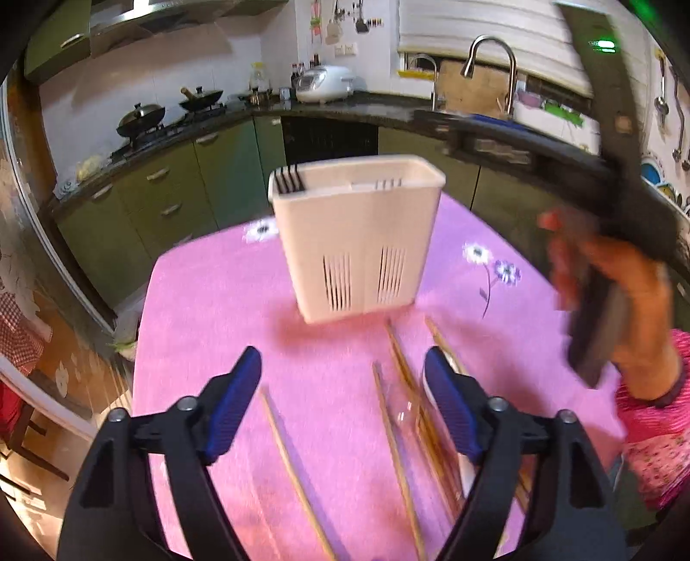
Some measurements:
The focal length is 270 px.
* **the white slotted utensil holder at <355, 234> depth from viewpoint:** 0.216 meters
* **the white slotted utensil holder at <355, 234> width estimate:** 0.133 meters
